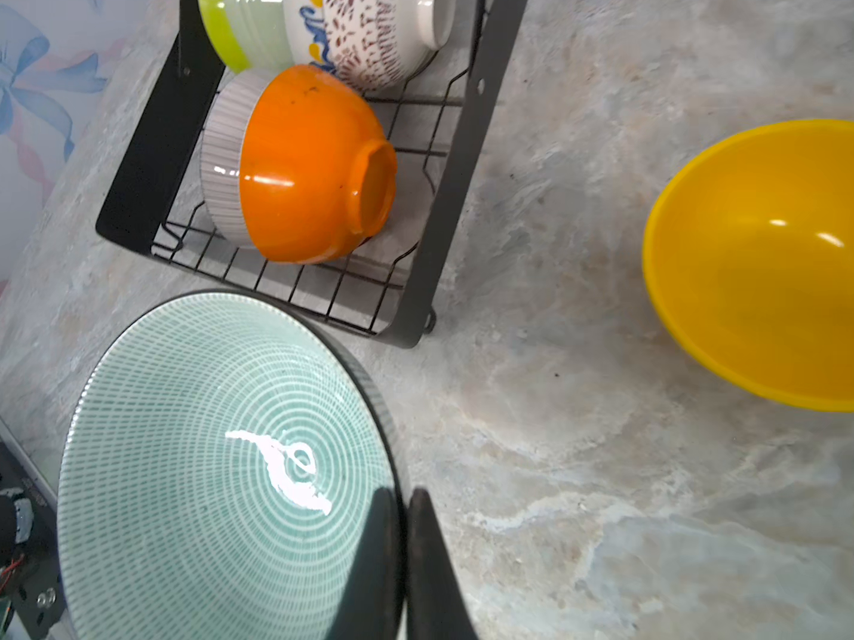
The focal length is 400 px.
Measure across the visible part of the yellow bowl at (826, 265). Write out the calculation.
Physical size ≈ 11.3 cm
Edge pixels: (823, 120), (823, 411)
Size in pixels = 411 − 120 = 291 px
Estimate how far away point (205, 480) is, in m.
0.138
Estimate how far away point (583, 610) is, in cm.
20.9
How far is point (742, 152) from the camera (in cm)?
18.7
